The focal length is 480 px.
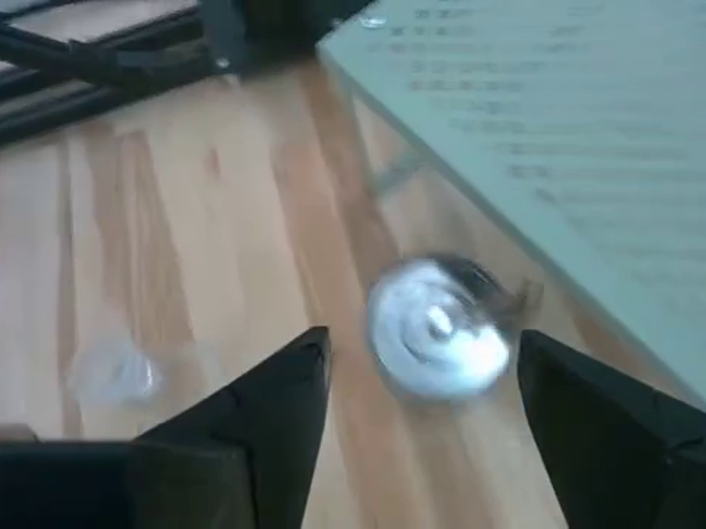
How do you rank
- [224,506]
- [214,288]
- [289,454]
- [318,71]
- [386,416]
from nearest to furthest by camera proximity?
1. [224,506]
2. [289,454]
3. [386,416]
4. [214,288]
5. [318,71]

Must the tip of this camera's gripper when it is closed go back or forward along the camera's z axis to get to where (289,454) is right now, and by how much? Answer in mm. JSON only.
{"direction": "back", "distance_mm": 32}

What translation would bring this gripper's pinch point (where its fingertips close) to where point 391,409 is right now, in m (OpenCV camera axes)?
(0.010, 0.078, 0.211)

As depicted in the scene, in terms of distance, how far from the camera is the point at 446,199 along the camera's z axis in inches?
14.59

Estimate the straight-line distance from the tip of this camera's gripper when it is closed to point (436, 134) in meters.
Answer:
0.133

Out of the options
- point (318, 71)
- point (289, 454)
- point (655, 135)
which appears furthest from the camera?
point (318, 71)

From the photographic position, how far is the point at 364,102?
23.9 centimetres

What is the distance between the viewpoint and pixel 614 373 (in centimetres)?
7.7

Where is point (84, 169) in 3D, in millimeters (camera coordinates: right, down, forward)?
(-243, -86, 447)

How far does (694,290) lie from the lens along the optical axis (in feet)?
0.550

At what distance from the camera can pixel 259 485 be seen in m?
0.064

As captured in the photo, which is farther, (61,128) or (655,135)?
(61,128)

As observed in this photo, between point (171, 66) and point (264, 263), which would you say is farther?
point (171, 66)

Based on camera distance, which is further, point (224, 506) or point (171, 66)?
point (171, 66)

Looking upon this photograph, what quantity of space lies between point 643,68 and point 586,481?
20.3 cm

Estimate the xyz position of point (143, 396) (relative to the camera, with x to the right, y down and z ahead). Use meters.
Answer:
(-0.152, 0.096, 0.354)

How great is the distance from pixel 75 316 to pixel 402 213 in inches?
10.69

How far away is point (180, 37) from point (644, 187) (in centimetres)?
43.1

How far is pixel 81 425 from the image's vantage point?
0.354 metres

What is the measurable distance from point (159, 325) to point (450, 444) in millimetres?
233

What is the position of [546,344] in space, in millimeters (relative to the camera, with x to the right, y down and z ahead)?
(38, 16, 92)

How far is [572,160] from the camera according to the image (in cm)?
19.6

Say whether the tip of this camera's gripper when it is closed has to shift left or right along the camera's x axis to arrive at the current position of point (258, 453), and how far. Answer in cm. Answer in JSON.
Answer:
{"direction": "left", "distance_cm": 2.9}

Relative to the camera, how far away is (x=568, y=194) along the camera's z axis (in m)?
0.191

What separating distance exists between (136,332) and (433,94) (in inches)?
11.30

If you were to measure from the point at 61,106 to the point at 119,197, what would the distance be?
0.120 metres

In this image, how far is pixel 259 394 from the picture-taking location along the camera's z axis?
7.3 centimetres
